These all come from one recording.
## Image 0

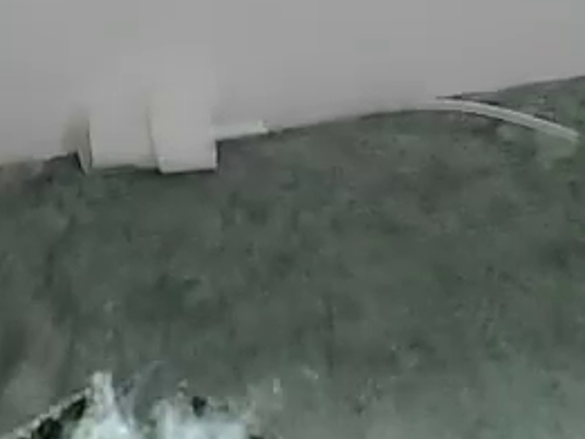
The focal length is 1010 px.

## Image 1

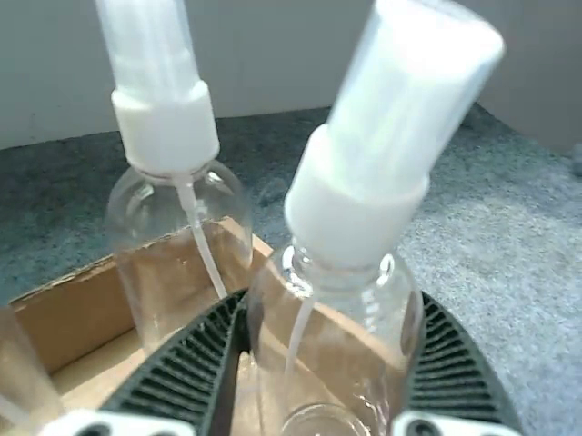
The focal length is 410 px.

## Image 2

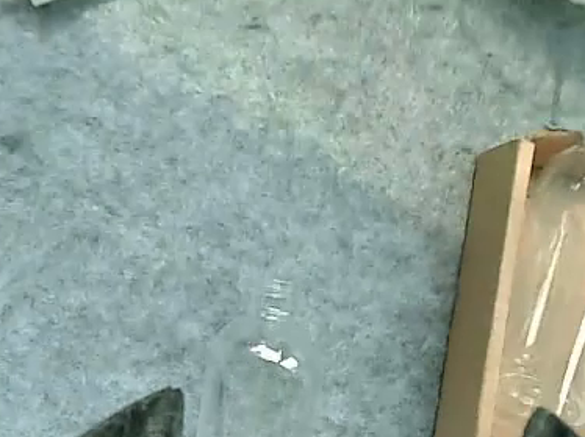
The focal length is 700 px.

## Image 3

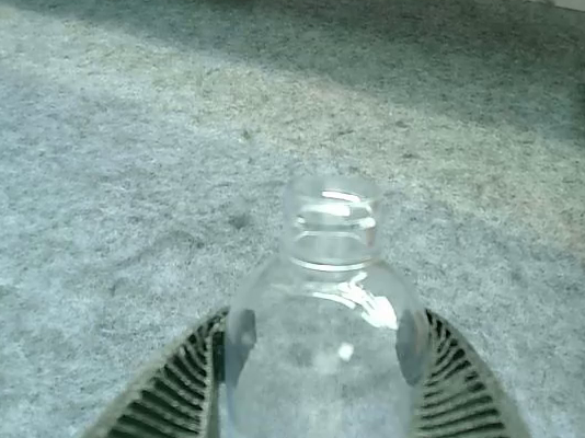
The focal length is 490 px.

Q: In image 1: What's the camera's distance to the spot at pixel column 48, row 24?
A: 259 mm
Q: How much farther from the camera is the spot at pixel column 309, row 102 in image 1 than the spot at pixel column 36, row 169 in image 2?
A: 114 mm
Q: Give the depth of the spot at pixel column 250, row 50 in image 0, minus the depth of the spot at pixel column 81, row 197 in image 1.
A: 47 mm
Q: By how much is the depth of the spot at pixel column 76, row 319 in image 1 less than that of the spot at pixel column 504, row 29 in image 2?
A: 130 mm
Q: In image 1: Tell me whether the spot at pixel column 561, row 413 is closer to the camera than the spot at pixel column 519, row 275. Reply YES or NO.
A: YES
